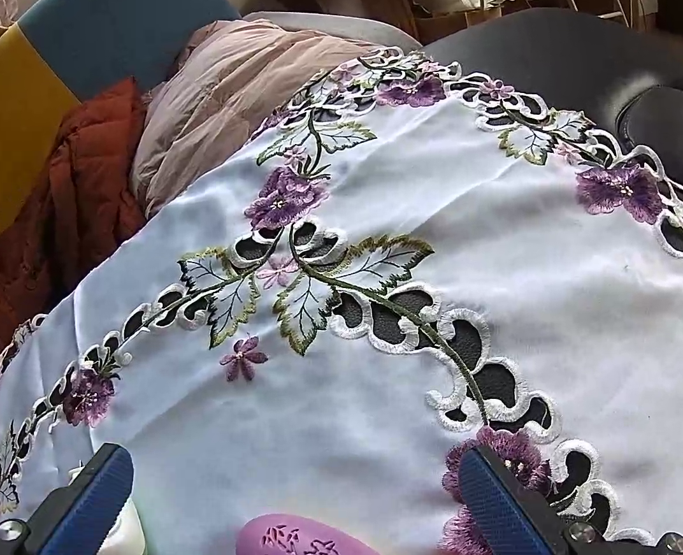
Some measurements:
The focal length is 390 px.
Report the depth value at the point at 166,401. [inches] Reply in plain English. Relative to the camera, the point at 166,401 sits at a depth of 8.3 in.
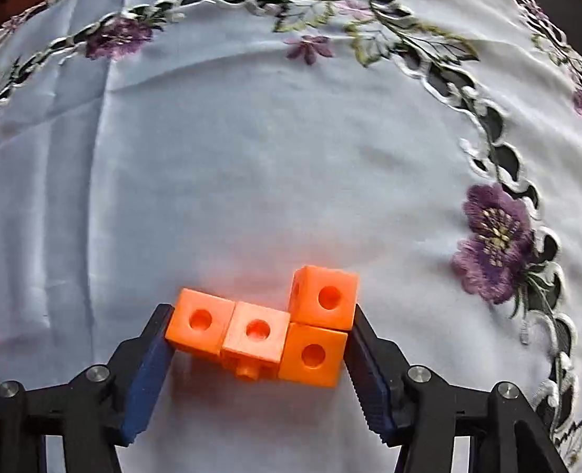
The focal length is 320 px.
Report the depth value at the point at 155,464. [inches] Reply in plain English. Relative to the camera, the point at 155,464 sits at a depth of 4.1 in.
